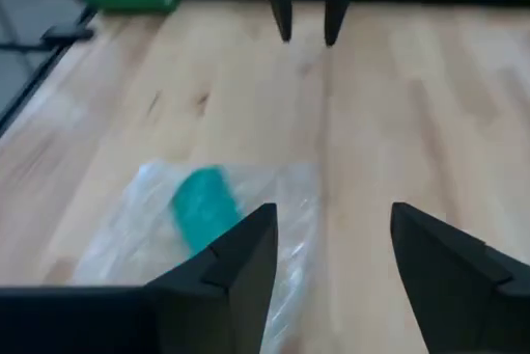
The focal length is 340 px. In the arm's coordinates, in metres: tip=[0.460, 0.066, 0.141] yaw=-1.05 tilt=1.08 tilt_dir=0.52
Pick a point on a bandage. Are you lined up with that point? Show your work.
Bandage: at (203, 209)
Where the gripper would land, going straight down: (318, 341)
Offset right in the image ~ -0.080 m
Offset up in the image ~ 0.074 m
Image right, in the arm's axes = (cos(yaw), sin(yaw)) = (cos(-1.05), sin(-1.05)) = (0.498, -0.867)
Image up, in the arm's axes = (-sin(yaw), cos(yaw)) = (0.867, 0.498)
Move = offset right * image right + offset up * image up = -0.080 * (0.498, -0.867) + 0.074 * (0.867, 0.498) = (0.024, 0.106) m
Target = tip + move = (0.460, 0.066) + (0.024, 0.106) = (0.484, 0.172) m
Length of the move = sqrt(0.024**2 + 0.106**2) = 0.109 m
Lined up (within 0.02 m)? 0.109 >= 0.02, so no
